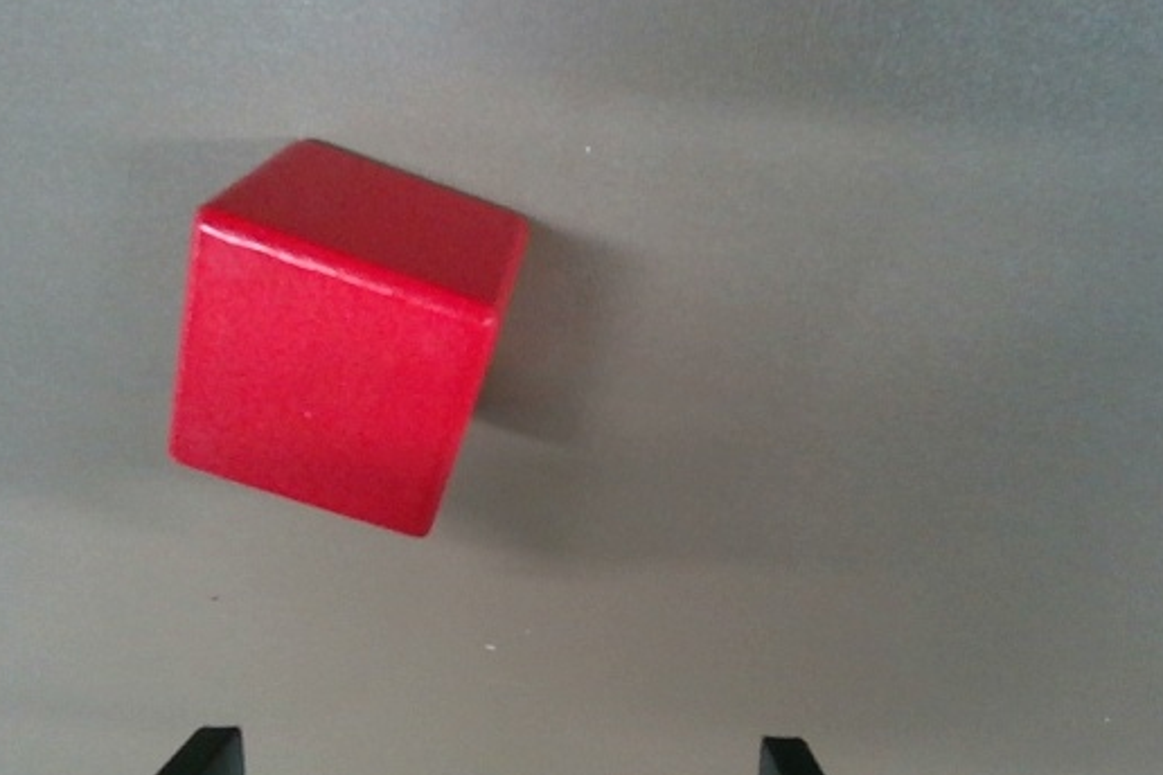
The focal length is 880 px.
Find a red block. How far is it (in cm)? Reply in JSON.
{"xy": [352, 280], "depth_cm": 14.5}
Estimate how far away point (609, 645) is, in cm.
24.8
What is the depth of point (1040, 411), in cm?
19.9
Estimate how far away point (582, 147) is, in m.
0.175
